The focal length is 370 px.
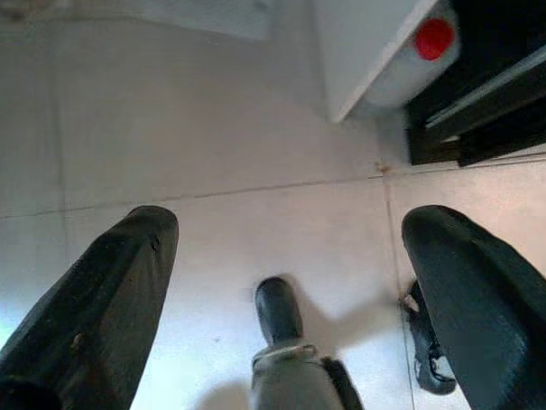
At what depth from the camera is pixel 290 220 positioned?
634 mm

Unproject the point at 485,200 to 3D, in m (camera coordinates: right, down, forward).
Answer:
(0.380, -0.007, 0.657)

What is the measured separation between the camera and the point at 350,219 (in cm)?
64.1

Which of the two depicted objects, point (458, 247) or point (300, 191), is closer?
point (458, 247)

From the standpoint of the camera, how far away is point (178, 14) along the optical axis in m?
0.625

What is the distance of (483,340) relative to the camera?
0.225 ft

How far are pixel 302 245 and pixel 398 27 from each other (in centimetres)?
38.5

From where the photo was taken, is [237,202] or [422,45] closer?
[422,45]

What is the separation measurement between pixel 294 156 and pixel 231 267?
0.219 metres

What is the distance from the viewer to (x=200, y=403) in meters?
0.609

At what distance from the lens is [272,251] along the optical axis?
63.1 cm

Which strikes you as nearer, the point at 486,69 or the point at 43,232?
the point at 486,69

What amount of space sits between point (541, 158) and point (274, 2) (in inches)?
21.88

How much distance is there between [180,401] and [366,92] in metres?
0.572

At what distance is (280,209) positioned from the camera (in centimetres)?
63.4

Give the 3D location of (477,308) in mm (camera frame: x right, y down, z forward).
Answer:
(38, 19, 69)

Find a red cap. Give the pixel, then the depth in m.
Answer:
(434,39), 0.422 m

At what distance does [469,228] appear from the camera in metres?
0.082
